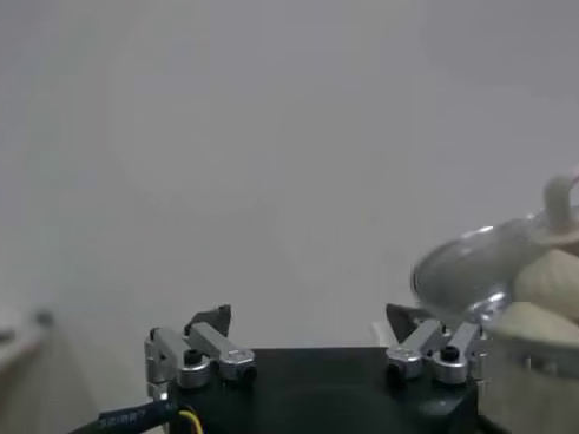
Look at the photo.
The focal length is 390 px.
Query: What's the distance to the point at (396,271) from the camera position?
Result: Around 583 mm.
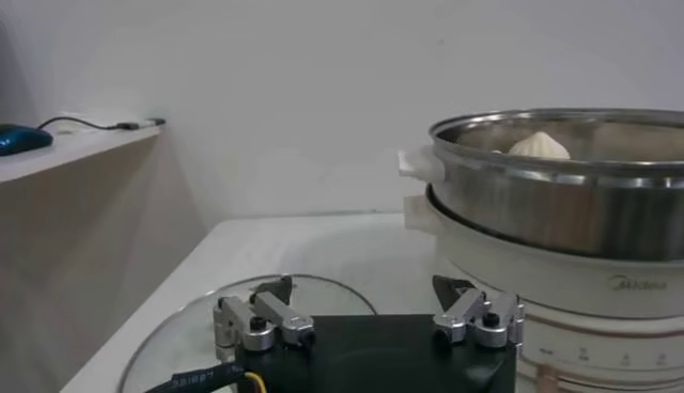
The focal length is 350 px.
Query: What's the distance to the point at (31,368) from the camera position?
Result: Around 991 mm.
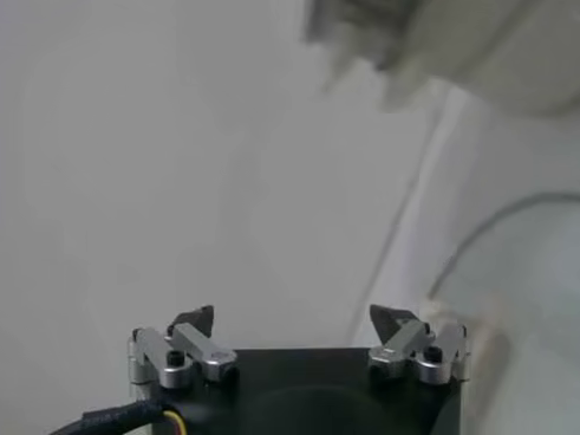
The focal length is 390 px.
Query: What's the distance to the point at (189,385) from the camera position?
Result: Around 148 mm.
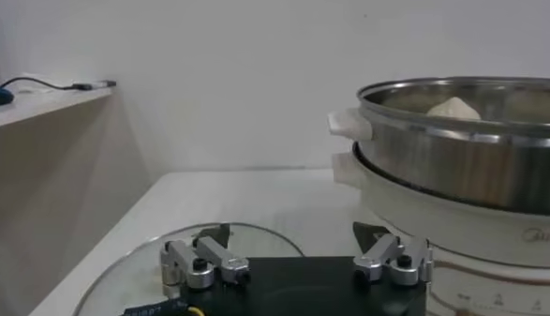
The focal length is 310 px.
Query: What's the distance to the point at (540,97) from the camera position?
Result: Around 410 mm.
